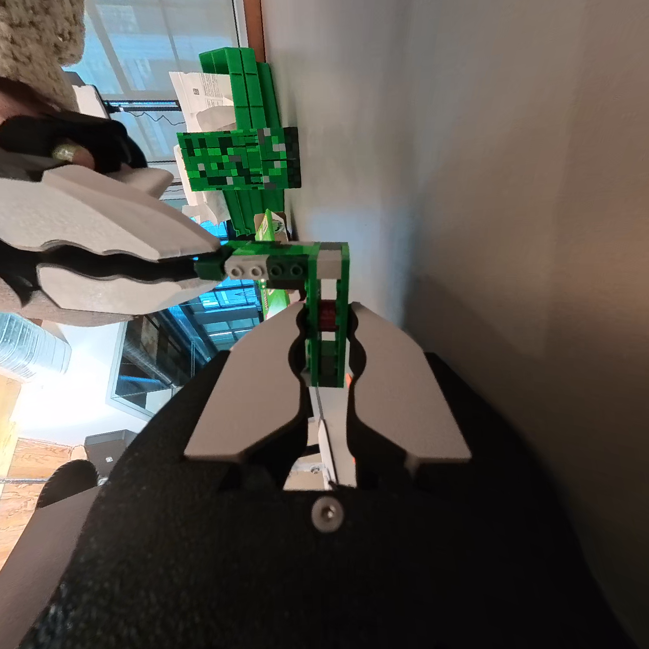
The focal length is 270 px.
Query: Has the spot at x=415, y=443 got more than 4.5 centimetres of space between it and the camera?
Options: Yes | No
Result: Yes
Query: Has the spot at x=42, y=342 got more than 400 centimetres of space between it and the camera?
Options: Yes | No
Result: No
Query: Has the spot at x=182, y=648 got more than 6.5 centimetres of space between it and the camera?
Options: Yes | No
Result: No
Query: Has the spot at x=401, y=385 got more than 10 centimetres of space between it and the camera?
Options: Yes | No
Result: No
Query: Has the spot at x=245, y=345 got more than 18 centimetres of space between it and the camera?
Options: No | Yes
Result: No
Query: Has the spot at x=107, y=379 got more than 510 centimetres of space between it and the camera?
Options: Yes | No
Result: No
